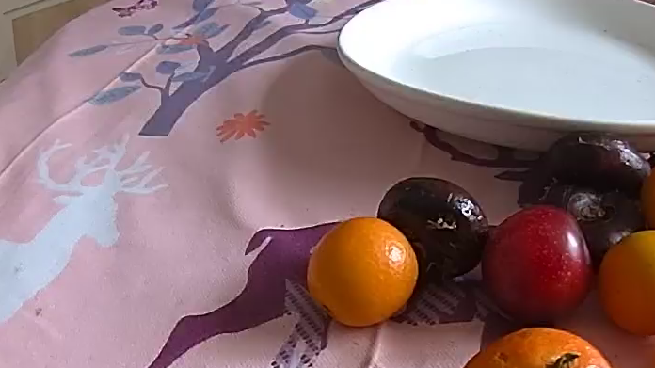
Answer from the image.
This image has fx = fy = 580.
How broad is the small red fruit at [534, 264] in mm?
~37 mm

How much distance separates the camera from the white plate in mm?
~355 mm

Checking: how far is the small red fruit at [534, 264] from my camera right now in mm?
~183 mm

